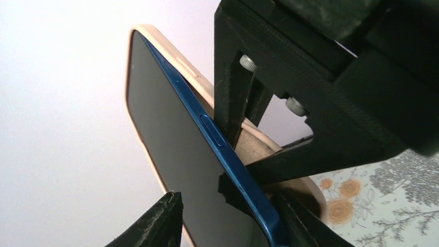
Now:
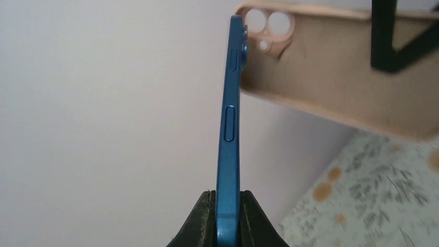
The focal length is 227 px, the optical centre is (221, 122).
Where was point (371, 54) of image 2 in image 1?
moved
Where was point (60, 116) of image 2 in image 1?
out of view
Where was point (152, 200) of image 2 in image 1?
[57, 216]
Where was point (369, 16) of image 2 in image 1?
moved
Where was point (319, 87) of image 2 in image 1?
hidden
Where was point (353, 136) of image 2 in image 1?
hidden
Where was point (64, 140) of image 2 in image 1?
out of view
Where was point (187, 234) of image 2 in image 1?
on the gripper
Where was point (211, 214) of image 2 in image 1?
on the gripper
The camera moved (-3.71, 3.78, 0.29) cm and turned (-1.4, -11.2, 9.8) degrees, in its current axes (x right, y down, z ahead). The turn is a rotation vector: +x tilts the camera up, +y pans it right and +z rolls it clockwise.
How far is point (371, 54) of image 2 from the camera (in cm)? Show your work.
Same point in image 1: it moved, so can't triangulate
Depth ≈ 13.7 cm
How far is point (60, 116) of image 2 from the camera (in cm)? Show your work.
Same point in image 1: out of view, so can't triangulate
Depth ≈ 36.4 cm
